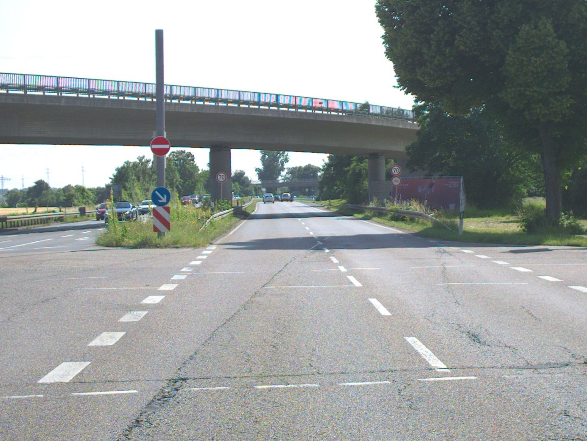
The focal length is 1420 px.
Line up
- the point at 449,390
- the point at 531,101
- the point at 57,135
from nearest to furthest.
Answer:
the point at 449,390, the point at 531,101, the point at 57,135

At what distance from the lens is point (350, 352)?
13944mm

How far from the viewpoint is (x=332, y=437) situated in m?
9.08

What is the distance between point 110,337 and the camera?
50.5 feet

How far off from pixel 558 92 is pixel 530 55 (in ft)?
5.34

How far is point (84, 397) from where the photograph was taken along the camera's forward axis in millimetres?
10757

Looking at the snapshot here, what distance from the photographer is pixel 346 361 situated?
42.9ft

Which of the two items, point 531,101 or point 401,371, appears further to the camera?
point 531,101

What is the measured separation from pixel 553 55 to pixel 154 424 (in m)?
41.2

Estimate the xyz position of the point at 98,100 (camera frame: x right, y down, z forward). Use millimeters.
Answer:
(-10408, -6352, 75875)

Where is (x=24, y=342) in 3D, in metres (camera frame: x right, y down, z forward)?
(-2.86, 1.28, 15.13)

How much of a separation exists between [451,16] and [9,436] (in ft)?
147

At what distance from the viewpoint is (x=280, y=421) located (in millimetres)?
9722

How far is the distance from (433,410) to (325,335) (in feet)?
18.1

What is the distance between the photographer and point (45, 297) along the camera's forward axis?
70.7 feet

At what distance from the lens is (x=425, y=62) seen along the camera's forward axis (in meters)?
52.9

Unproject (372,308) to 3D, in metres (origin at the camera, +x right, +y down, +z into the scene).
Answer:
(1.08, 1.18, 19.35)

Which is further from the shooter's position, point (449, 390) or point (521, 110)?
point (521, 110)

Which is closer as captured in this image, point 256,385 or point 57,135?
point 256,385

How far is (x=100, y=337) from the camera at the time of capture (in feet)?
50.7

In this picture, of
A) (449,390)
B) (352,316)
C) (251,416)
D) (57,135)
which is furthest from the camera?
(57,135)

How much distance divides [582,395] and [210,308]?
29.8 feet

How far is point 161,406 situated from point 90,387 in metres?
1.06
